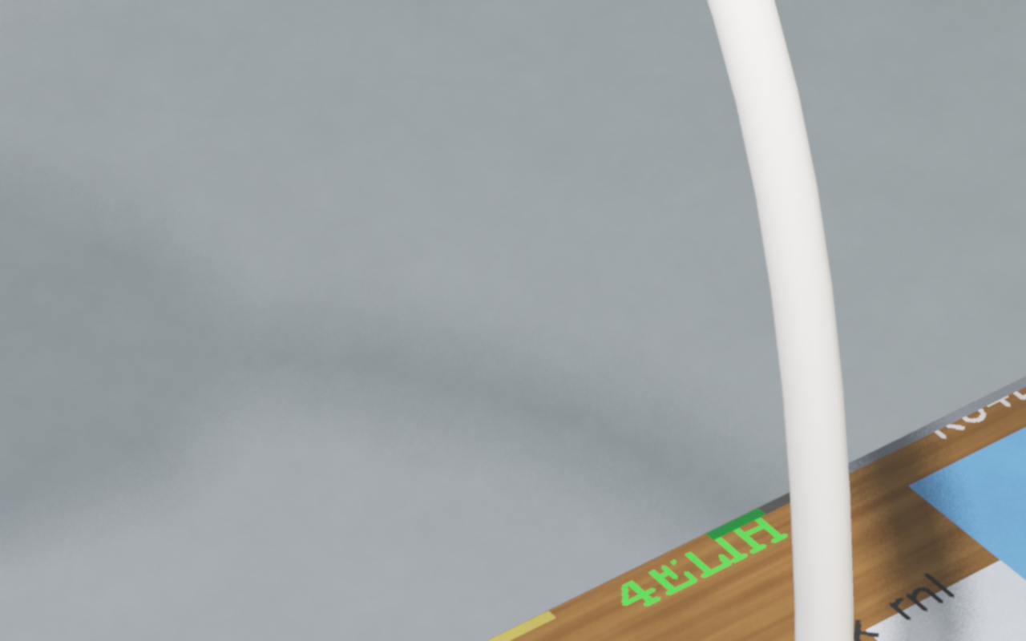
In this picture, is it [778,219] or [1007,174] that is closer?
[778,219]

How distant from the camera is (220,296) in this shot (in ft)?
6.79

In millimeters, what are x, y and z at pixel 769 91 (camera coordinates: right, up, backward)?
(49, 44, -698)

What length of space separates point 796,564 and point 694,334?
1.28 meters

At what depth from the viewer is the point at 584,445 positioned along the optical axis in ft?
6.46

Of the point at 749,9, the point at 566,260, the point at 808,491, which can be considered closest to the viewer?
the point at 749,9

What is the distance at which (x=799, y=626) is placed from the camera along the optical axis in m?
0.77

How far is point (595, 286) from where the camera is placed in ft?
6.83

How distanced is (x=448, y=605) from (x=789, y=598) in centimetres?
90.3

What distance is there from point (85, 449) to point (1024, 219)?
22.64 inches

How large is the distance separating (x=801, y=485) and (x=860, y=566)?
0.783 feet

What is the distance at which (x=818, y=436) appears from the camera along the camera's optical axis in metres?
0.74

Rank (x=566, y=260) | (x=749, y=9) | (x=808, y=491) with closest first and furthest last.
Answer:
(x=749, y=9) < (x=808, y=491) < (x=566, y=260)

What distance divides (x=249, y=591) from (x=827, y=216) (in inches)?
18.16

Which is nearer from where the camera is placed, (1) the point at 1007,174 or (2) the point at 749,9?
(2) the point at 749,9

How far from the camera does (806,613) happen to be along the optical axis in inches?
30.27

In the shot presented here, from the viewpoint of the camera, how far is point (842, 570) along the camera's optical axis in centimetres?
76.3

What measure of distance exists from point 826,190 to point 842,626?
55.05 inches

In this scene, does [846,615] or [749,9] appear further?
[846,615]

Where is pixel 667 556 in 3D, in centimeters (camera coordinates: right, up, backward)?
(4.2, -6.4, -98.5)

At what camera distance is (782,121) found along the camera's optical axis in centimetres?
70.1

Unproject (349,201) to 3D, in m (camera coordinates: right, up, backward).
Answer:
(-0.097, 0.070, -2.143)

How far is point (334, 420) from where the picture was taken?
1983mm
